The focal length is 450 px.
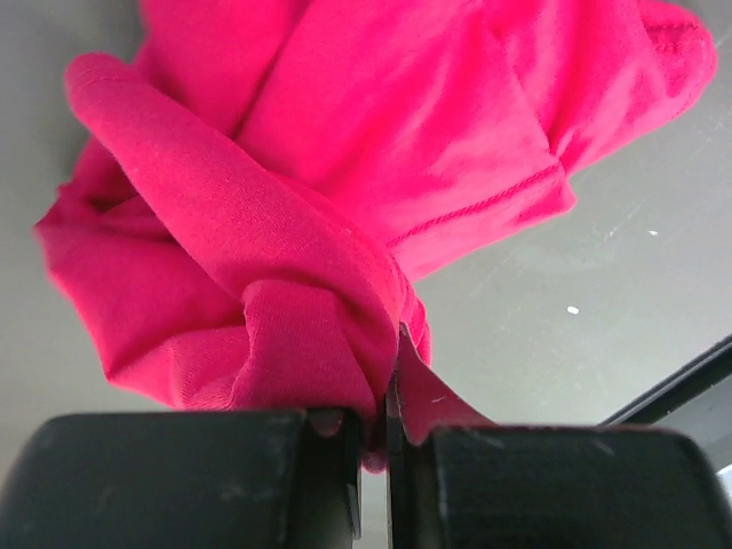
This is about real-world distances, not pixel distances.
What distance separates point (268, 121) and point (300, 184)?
0.026m

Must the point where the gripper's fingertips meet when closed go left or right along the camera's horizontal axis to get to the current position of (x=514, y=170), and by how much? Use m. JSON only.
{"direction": "right", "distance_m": 0.058}

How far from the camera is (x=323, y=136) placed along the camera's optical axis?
173 mm

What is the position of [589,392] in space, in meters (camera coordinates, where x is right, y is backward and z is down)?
(0.161, -0.327, 0.087)

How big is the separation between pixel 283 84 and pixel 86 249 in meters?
0.099

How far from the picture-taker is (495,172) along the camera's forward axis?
182mm

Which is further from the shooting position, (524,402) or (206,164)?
(524,402)

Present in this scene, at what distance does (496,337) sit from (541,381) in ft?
0.205

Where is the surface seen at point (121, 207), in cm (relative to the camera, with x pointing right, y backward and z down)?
(-9.9, -17.6, -2.7)

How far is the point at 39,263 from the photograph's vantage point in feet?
0.725

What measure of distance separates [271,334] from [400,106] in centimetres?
11.4

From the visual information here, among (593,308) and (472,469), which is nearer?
(472,469)

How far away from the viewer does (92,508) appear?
0.100 ft

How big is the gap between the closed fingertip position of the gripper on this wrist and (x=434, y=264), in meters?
0.078

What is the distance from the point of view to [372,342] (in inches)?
4.11

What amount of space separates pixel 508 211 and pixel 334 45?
9.7 cm

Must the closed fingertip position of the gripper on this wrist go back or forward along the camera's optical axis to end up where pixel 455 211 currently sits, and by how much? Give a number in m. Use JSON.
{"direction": "forward", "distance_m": 0.045}

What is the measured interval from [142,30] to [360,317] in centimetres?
14.3

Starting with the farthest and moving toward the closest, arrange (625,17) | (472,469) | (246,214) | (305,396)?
(625,17)
(246,214)
(305,396)
(472,469)

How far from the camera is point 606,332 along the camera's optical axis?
0.287 meters

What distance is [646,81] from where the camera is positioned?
15.9cm

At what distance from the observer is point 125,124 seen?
0.125 metres

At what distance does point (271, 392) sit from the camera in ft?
0.278

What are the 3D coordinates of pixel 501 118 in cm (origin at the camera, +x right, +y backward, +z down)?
(5.0, -17.0, -6.0)

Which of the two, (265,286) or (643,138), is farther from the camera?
(643,138)

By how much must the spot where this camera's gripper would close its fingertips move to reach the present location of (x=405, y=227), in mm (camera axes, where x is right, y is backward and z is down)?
(14, -47, -40)

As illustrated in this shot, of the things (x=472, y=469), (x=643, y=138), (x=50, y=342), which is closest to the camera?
(x=472, y=469)
